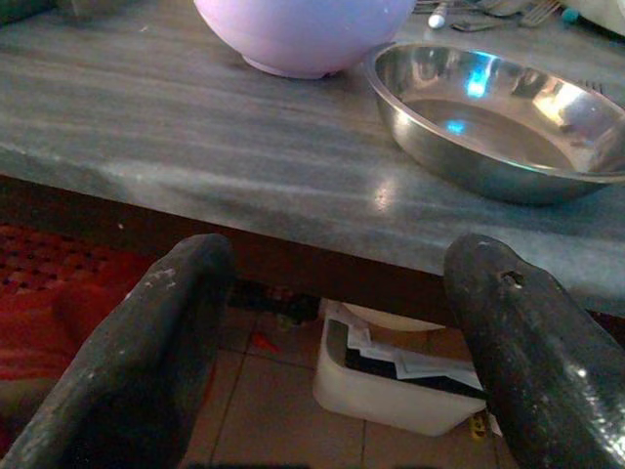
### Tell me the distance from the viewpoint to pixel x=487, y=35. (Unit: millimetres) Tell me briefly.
Roughly 403 millimeters from the viewpoint.

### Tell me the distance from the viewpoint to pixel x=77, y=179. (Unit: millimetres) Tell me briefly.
Roughly 162 millimeters from the viewpoint.

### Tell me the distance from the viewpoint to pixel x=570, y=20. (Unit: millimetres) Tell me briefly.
Roughly 511 millimeters from the viewpoint.

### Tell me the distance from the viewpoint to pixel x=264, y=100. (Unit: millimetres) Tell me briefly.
Roughly 216 millimeters from the viewpoint.

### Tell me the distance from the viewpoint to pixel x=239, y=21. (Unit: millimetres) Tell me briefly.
Roughly 201 millimeters from the viewpoint.

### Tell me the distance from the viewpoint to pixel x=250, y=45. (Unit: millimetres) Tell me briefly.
Roughly 214 millimeters from the viewpoint.

